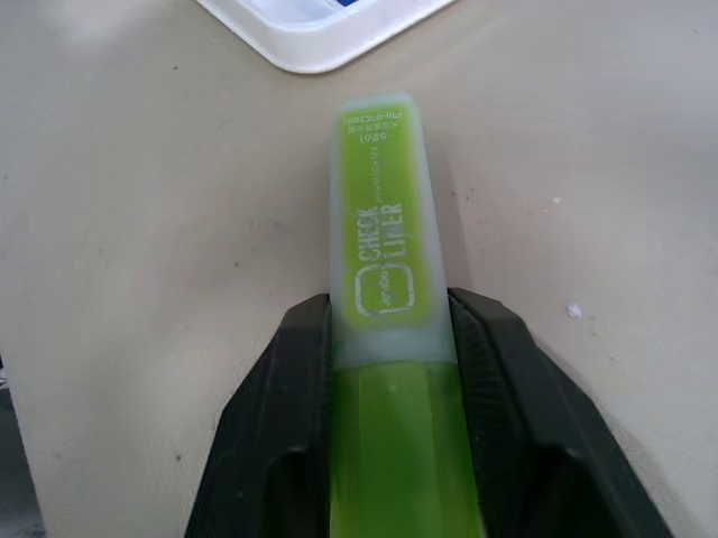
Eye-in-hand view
The vector from the surface at (x=22, y=307) to the surface at (x=684, y=476) has a length of 0.16 m.
Looking through the camera, the green highlighter seen at (x=387, y=324) is about 0.08 m away.
Comparing how far the surface at (x=659, y=258) and the surface at (x=684, y=476) are from the camera, the farther is the surface at (x=659, y=258).
The range from the camera to the surface at (x=203, y=119) is 0.14 m.
Measured from the camera, the surface at (x=22, y=307) is 0.12 m away.
In this image, the depth of the surface at (x=453, y=146) is roughly 0.12 m.
The surface at (x=155, y=413) and the surface at (x=516, y=330) differ in depth, and the closer of them is the surface at (x=516, y=330).
